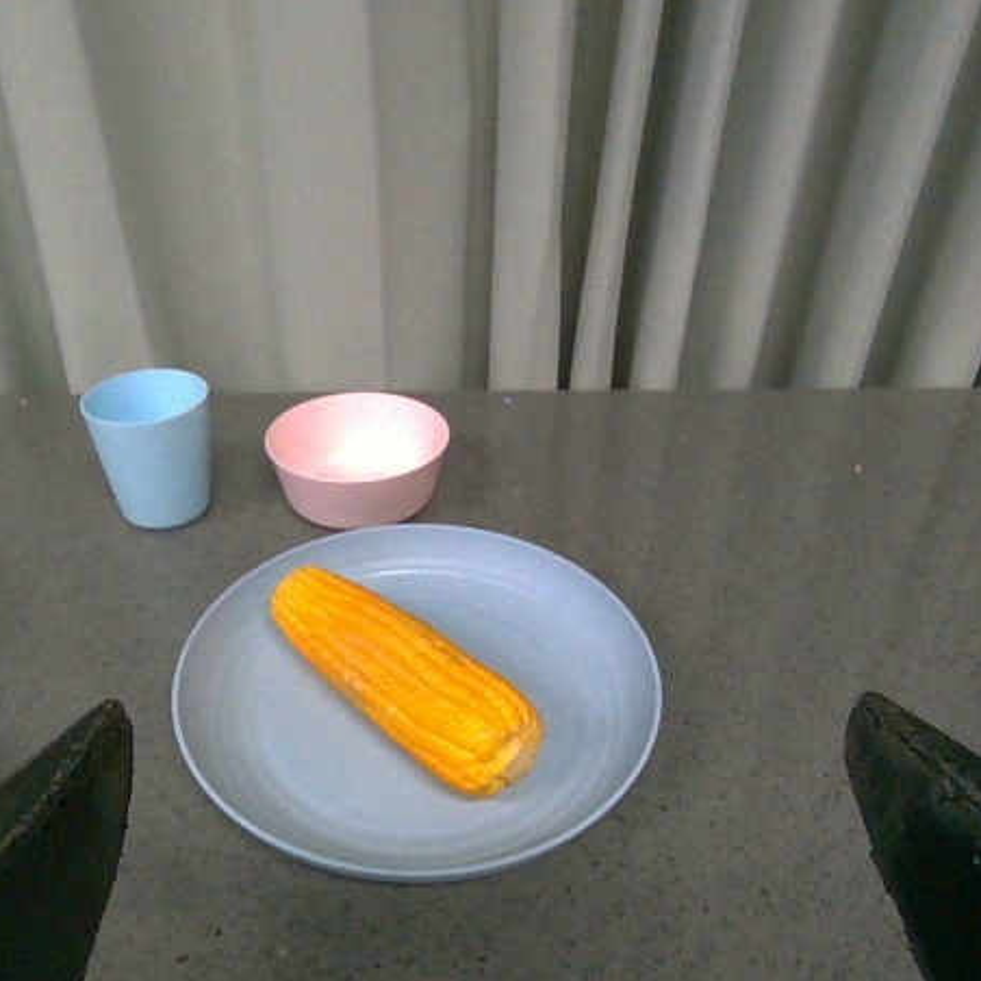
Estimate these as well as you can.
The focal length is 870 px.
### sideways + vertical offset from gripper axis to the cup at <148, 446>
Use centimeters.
Move 16.5 centimeters left and 14.2 centimeters down.

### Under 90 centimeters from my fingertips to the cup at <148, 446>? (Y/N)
Y

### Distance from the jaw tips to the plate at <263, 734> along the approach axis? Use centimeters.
About 21.5 centimeters.

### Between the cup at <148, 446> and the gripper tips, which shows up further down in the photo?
The gripper tips are further down in the photo.

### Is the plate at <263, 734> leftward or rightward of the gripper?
Hmm, left.

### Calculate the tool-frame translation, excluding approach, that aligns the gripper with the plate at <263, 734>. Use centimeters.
Shift 7.7 centimeters left and 20.8 centimeters down.

